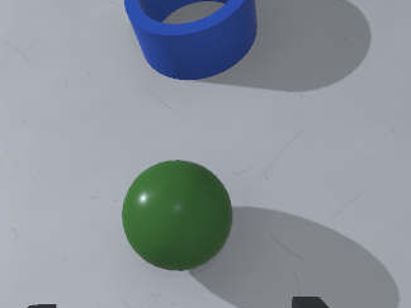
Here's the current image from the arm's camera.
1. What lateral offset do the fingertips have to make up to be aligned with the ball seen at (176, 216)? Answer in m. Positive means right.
0.003
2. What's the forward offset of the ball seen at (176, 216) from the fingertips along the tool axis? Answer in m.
0.110
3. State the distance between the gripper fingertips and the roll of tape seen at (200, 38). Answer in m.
0.235
